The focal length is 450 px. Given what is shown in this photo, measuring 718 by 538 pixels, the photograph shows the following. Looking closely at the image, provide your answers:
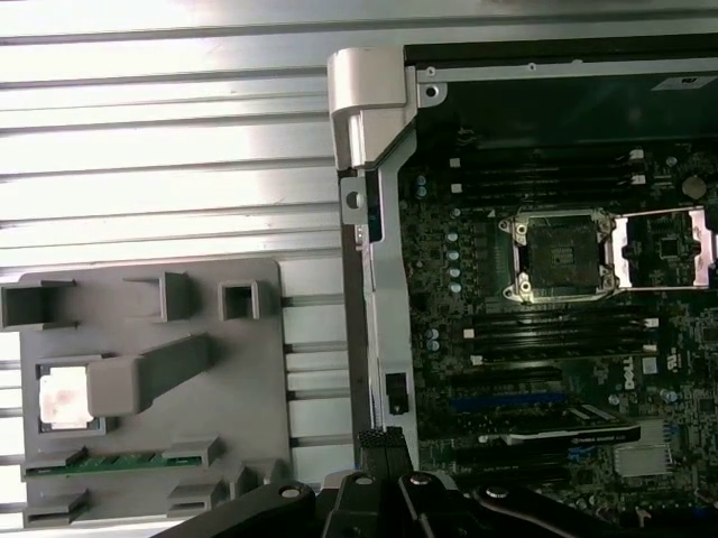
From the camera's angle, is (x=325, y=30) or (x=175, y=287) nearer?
(x=175, y=287)

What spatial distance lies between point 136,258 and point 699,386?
19.06 inches

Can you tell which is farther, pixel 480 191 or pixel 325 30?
pixel 325 30

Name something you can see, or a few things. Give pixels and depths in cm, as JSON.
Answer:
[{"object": "case wall", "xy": [376, 112], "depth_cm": 21.6}, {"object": "holder", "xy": [252, 371], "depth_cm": 37.3}]

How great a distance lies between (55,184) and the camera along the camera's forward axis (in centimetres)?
37.9

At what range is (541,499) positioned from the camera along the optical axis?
0.102 m

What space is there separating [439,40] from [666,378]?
34.6 cm

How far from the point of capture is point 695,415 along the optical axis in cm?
36.4

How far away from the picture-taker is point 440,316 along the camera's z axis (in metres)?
0.361

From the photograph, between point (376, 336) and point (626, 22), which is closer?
point (376, 336)

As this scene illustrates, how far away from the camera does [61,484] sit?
36.3 centimetres

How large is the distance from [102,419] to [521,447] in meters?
0.337

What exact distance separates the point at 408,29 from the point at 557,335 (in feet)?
0.959

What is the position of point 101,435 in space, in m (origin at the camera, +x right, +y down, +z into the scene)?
(-0.212, 0.134, 0.366)

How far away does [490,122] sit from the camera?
11.77 inches

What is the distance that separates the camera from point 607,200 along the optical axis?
36.5cm

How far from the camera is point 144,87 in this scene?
1.258 feet

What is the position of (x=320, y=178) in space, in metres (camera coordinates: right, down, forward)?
(-0.031, -0.082, 0.383)
